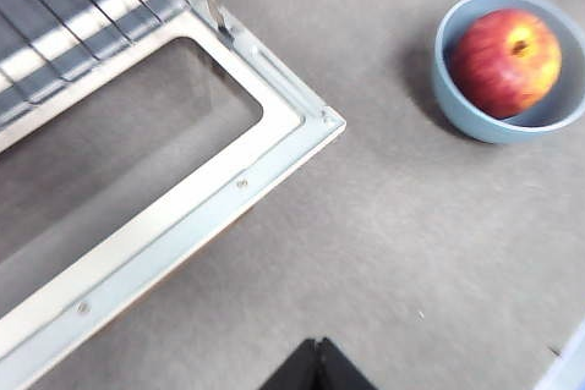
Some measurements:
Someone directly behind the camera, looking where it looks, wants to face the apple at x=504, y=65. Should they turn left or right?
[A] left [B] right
B
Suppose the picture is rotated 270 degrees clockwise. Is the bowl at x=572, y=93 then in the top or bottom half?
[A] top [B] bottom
A
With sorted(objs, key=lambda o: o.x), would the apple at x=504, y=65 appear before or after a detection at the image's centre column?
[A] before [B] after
B
